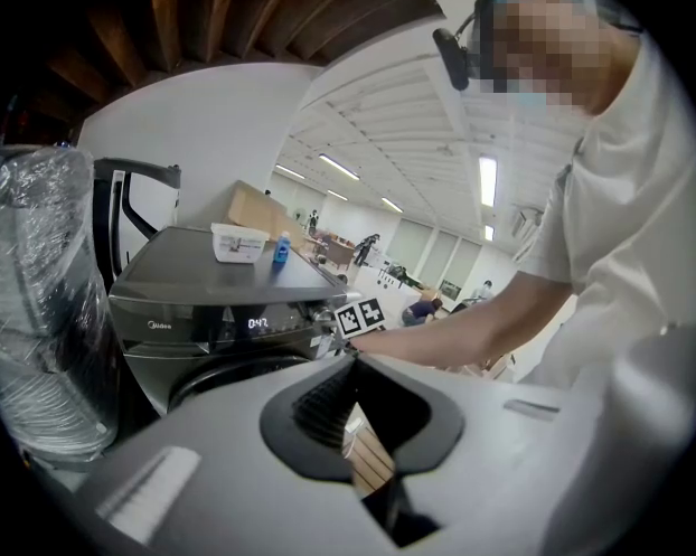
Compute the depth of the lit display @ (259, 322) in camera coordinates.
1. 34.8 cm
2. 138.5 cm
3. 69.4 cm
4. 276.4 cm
1
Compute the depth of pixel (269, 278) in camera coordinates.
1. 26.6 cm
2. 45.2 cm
2
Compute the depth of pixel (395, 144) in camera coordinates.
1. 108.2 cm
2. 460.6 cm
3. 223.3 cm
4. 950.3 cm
3
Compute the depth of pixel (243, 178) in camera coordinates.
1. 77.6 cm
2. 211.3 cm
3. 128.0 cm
3
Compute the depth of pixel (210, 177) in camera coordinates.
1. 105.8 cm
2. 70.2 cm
1
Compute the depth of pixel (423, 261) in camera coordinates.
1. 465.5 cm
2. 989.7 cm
1
